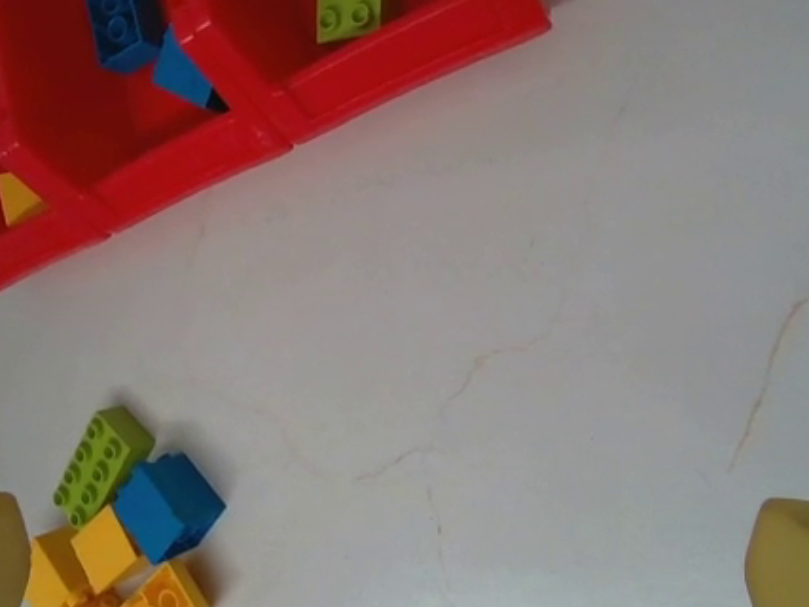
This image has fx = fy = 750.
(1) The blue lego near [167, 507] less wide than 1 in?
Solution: No
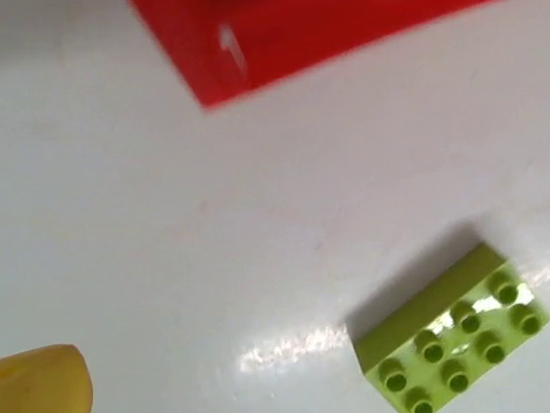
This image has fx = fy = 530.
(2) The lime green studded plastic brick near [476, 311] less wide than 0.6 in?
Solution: No
